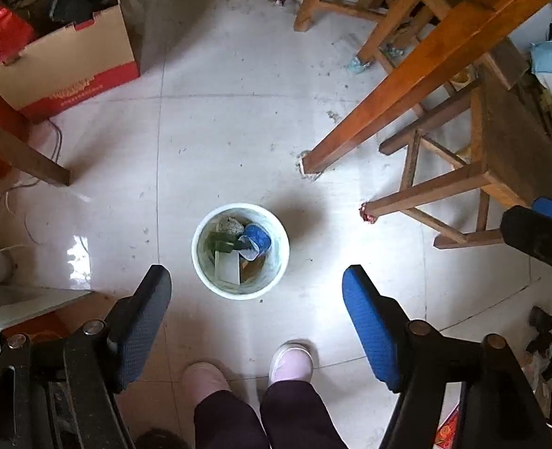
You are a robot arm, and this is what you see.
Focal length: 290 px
[INFO] the surface at (98,235) vs the surface at (444,145) farther: surface at (444,145)
[INFO] line length the surface at (444,145) to the surface at (190,73) (cm): 89.7
[INFO] the surface at (440,313) camera depth (cm): 81.7
[INFO] the surface at (67,106) camera distance (cm): 58.7
[INFO] the surface at (379,35)-the surface at (12,159) closer to camera: surface at (12,159)
[INFO] camera-to-surface at (190,73) distance (cm): 69.5
[INFO] distance from the surface at (12,159) to the surface at (440,313) (cm): 120.9
